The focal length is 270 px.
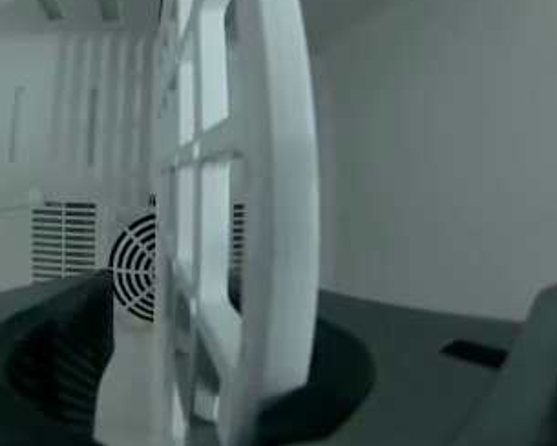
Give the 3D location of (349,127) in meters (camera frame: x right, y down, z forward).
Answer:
(0.057, -0.069, 0.212)

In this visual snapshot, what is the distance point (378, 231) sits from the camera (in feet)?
0.679

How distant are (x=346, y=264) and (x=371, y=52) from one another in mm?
155

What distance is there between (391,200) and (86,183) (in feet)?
0.658

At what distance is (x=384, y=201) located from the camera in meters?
0.199

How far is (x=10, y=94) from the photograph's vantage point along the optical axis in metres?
0.110

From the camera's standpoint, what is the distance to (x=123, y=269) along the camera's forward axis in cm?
16.5

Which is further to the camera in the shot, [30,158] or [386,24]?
[386,24]

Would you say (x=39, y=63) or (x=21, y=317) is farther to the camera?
(x=39, y=63)

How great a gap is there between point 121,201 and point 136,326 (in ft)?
0.286

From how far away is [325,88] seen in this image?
216 millimetres

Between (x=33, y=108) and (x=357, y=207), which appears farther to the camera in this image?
(x=357, y=207)

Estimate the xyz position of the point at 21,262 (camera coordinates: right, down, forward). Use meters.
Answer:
(-0.164, 0.040, 0.137)

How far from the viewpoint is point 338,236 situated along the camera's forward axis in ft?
0.784

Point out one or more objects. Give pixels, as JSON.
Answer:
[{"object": "shelf", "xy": [241, 121]}]

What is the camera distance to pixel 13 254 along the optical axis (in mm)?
134

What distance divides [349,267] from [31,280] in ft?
0.757

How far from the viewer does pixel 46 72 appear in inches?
4.69
